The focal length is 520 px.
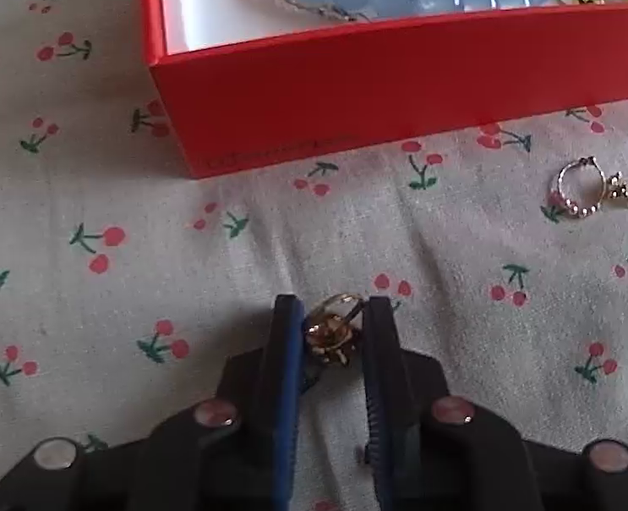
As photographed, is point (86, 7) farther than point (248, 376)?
Yes

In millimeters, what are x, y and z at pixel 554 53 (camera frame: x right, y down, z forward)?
(62, -50, 115)

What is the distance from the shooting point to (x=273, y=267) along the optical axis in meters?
0.132

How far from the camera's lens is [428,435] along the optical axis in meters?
0.079

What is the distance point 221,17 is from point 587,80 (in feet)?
0.353

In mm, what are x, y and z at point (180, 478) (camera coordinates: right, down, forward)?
(-19, 32, 68)

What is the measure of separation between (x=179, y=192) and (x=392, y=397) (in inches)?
3.22

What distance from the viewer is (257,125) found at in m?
0.120

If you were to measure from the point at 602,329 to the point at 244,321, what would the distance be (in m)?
0.097

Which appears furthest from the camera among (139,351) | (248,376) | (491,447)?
(139,351)

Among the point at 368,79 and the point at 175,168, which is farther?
the point at 175,168

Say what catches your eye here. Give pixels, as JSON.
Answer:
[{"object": "gold ring", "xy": [330, 330]}]

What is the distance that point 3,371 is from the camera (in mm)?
116

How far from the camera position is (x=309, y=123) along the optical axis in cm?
12.5

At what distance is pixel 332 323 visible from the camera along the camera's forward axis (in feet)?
0.420

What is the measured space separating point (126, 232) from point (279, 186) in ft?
0.142

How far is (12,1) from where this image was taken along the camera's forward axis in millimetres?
152

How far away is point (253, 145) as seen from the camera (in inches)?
5.08
